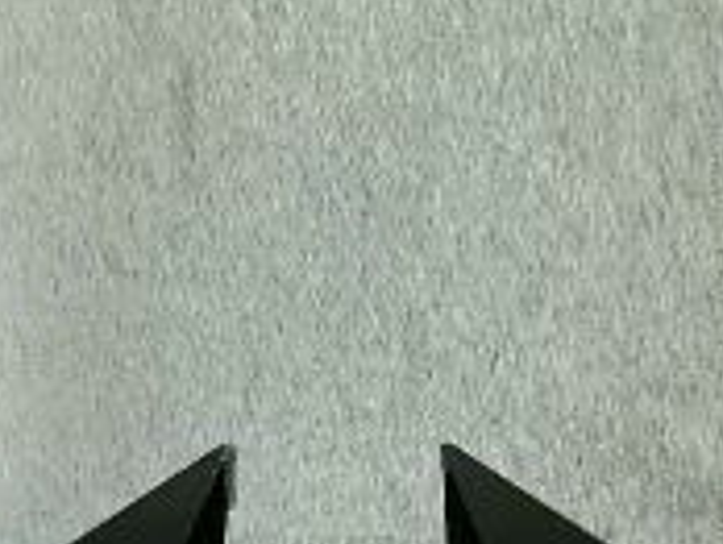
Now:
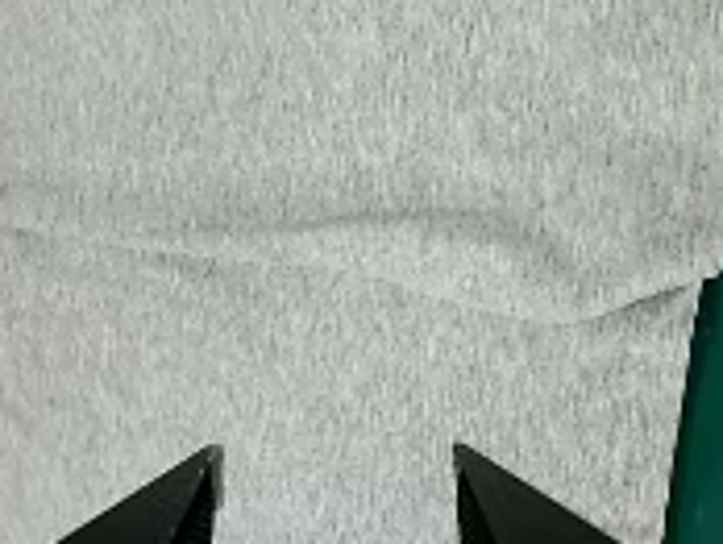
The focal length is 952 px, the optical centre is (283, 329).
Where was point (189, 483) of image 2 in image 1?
on the gripper
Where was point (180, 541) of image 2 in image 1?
on the gripper
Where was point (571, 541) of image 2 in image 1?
on the gripper
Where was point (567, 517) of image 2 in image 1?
on the gripper
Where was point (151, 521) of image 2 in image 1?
on the gripper
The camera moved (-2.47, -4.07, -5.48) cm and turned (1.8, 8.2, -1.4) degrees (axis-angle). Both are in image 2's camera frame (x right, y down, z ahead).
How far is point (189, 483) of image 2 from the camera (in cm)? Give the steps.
Same point in image 1: it moves with the camera, so can't triangulate
Depth: about 14.7 cm
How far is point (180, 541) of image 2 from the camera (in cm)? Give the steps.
Same point in image 1: it moves with the camera, so can't triangulate
Depth: about 13.5 cm
